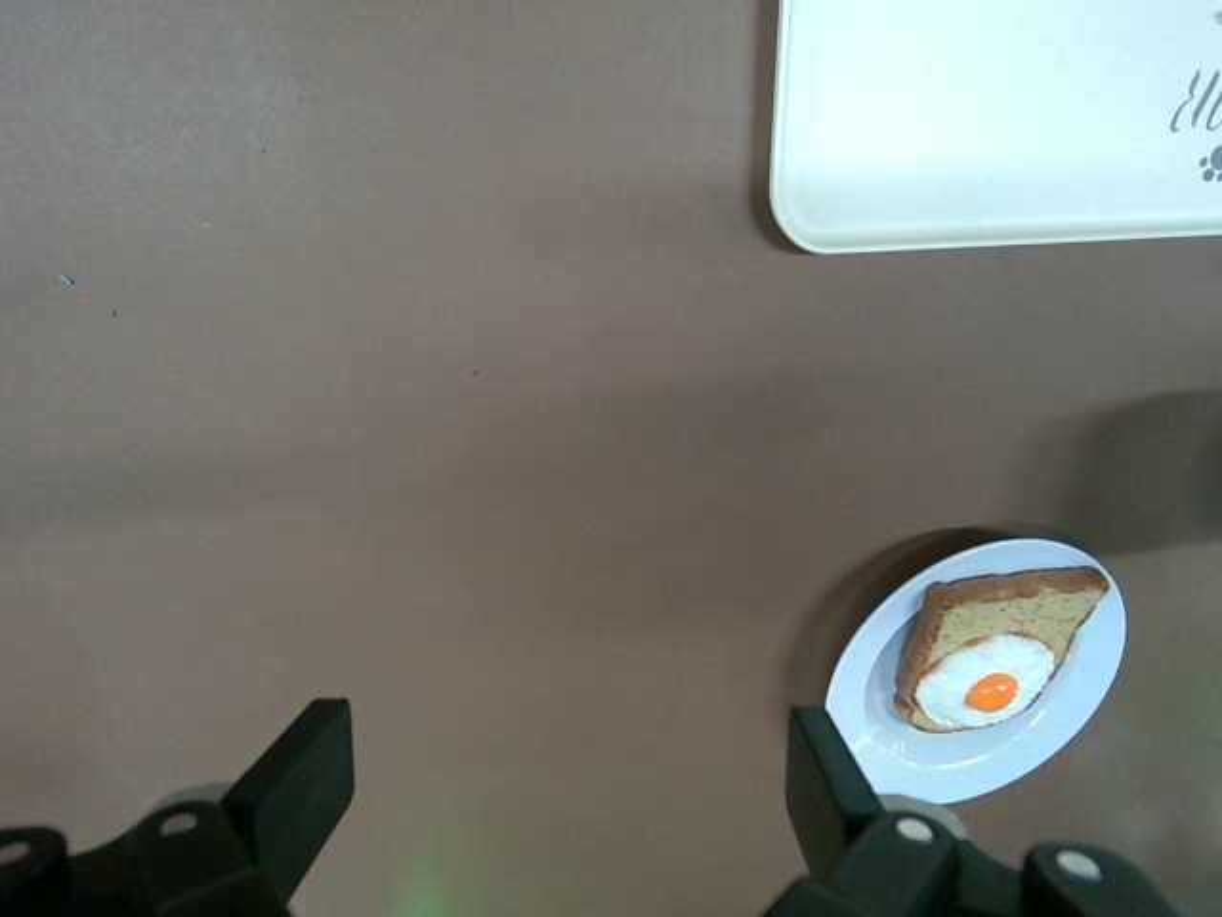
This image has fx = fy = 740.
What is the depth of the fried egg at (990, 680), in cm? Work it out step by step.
Physical size ≈ 9.1 cm
Edges: (925, 713), (1051, 650)
Apparent size = √((1051 − 925)² + (713 − 650)²) = 141 px
Depth = focal length × physical size ÷ apparent size = 740 × 9.1 ÷ 141 = 47.8 cm
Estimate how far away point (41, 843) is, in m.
0.103
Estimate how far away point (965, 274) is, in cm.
41.4
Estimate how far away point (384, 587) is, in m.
0.427
